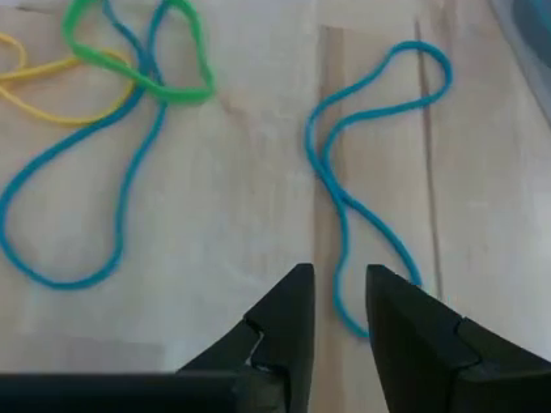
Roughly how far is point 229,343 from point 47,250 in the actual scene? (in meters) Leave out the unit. 0.098
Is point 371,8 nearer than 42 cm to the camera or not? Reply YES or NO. YES
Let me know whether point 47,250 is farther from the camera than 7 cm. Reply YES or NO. YES
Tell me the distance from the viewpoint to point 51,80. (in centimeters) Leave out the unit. 16.3
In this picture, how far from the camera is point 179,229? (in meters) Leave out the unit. 0.144
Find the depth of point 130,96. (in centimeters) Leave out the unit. 16.2
